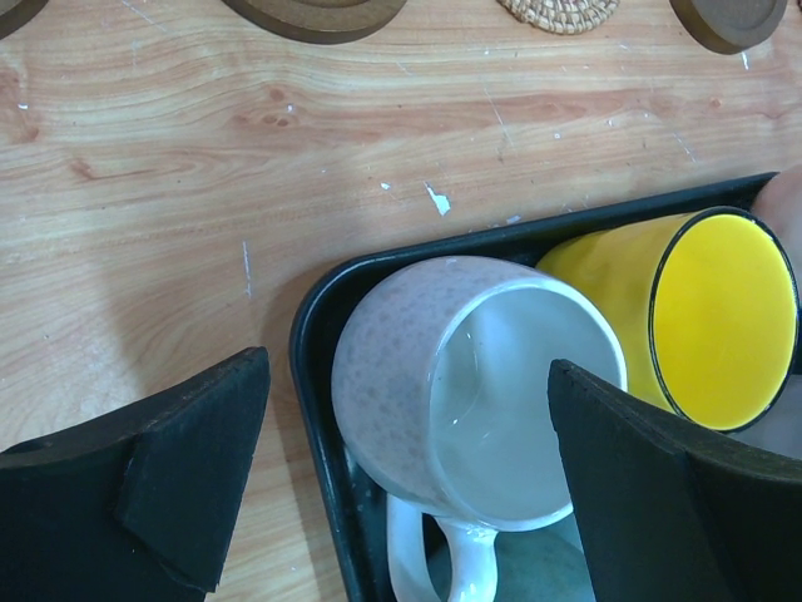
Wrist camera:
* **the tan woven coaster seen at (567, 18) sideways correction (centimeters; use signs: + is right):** +8
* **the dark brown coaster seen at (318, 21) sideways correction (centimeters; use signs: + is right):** -4
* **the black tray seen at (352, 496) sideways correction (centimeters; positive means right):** -2
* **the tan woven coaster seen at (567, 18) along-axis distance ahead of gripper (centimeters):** 20
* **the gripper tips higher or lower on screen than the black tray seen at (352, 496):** higher
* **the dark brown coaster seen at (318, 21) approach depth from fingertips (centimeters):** 13
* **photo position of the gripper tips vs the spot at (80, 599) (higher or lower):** higher
